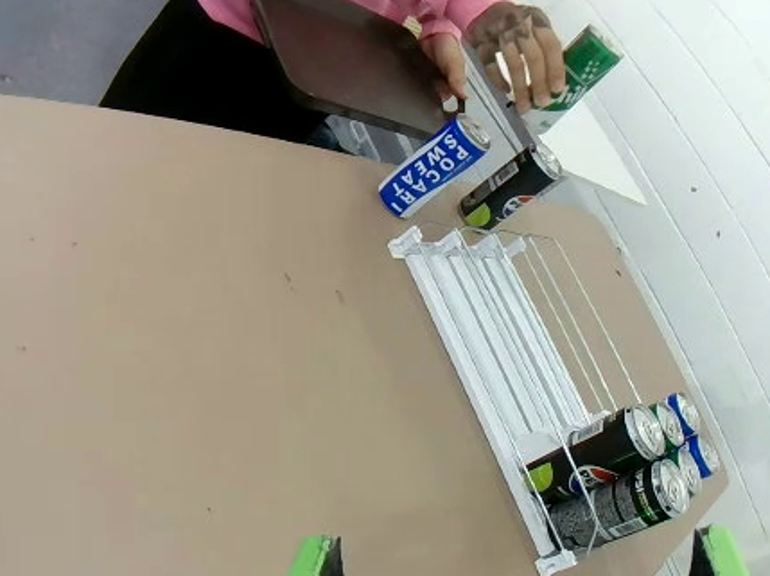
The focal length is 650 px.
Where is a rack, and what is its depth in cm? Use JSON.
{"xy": [532, 349], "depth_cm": 79.3}
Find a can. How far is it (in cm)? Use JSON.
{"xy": [460, 142], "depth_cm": 65.5}
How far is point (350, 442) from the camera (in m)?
0.520
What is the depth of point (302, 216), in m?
0.607
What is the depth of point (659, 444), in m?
0.577
